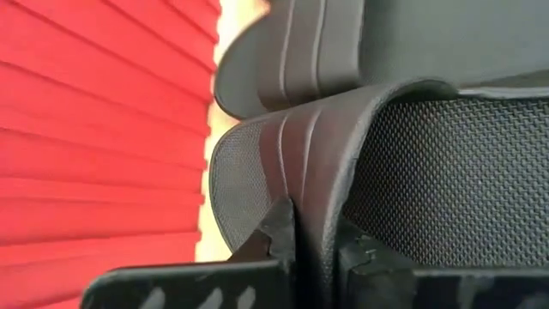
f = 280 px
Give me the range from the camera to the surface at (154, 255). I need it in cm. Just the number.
21.8
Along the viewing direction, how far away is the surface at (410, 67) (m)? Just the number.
0.166
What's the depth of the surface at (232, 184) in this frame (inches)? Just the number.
6.8
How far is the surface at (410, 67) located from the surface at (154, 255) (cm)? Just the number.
22.6
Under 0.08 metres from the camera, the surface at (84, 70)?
no
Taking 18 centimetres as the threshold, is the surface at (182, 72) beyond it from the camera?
yes
